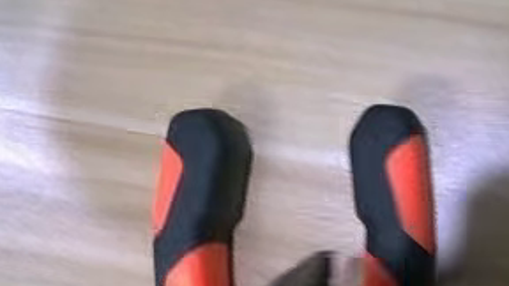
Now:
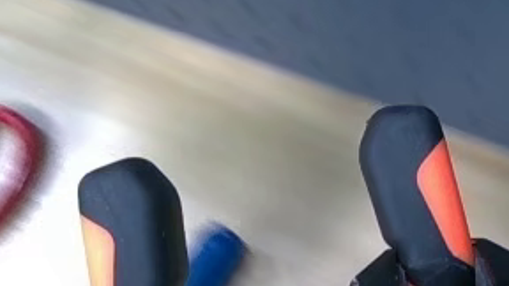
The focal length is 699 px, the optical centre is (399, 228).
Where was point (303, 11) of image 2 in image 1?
out of view
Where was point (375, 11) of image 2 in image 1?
out of view
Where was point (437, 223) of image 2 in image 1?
moved
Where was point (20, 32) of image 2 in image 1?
out of view
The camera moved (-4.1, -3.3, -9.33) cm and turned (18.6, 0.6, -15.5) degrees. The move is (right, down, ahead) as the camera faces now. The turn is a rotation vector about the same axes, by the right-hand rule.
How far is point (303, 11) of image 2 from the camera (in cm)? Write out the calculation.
Same point in image 1: out of view, so can't triangulate
Depth ≈ 24.7 cm
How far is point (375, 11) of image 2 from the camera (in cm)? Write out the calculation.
Same point in image 1: out of view, so can't triangulate
Depth ≈ 22.8 cm
